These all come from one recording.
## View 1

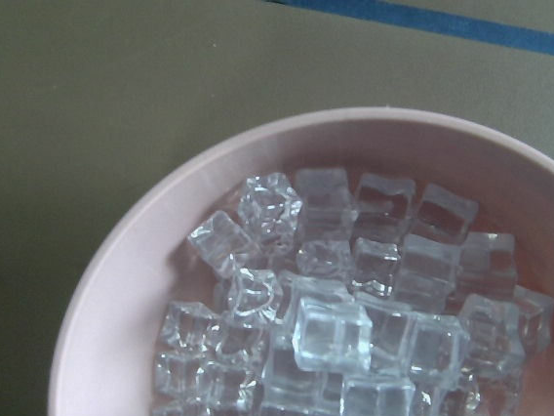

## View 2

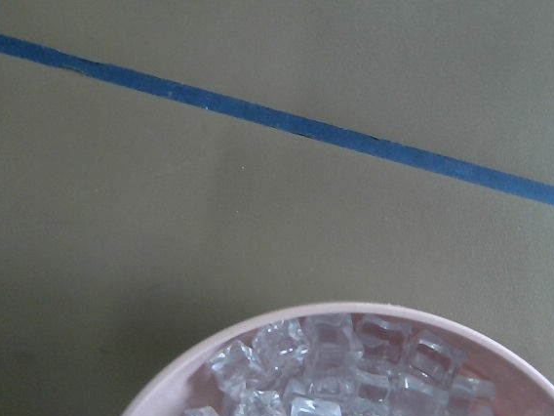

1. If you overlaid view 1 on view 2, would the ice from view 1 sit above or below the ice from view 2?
above
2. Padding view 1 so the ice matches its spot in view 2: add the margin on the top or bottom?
top
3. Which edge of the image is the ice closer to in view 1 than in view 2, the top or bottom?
top
